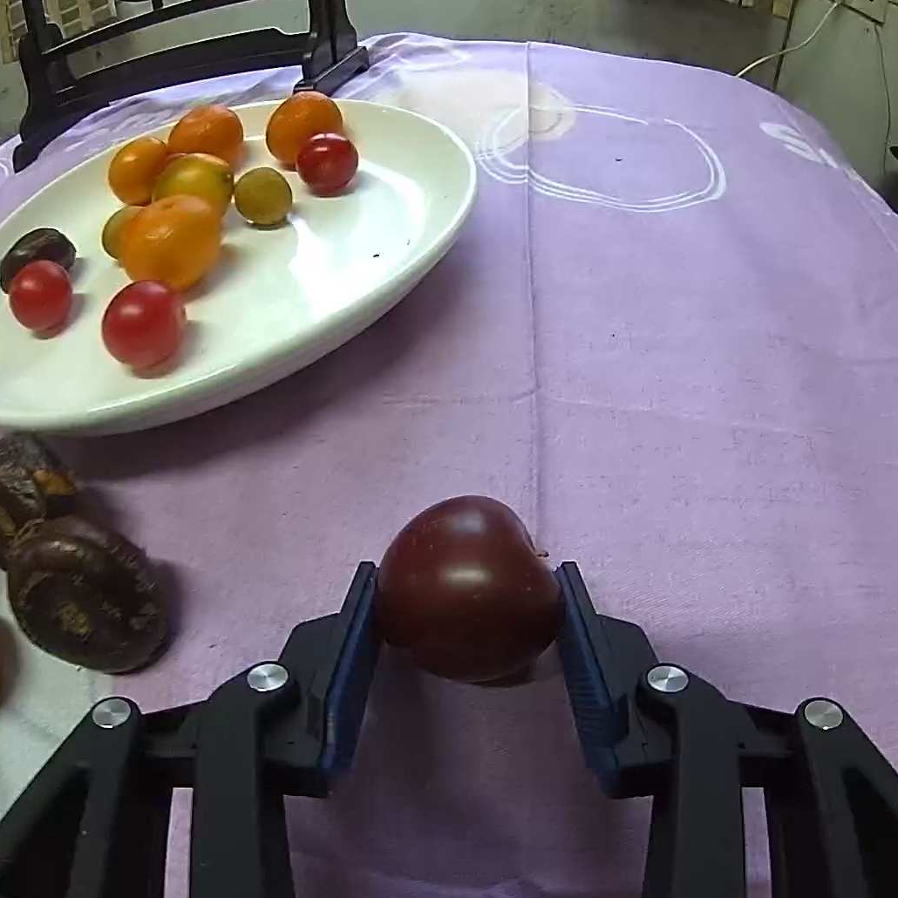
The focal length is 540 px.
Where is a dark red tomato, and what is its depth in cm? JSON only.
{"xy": [466, 589], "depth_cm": 9.7}
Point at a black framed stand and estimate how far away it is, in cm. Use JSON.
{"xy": [191, 61], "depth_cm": 35.5}
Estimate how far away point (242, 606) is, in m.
0.12
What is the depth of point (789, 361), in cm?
17.6
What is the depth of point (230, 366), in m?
0.12
